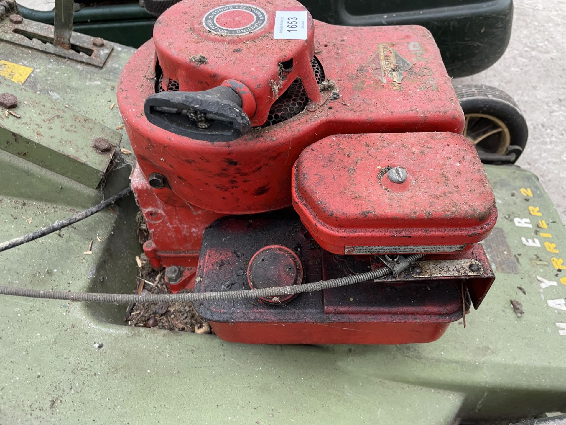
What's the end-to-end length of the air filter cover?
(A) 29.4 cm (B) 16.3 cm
(B)

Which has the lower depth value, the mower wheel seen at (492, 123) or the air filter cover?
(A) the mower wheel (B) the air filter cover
(B)

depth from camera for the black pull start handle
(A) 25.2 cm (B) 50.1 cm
(B)

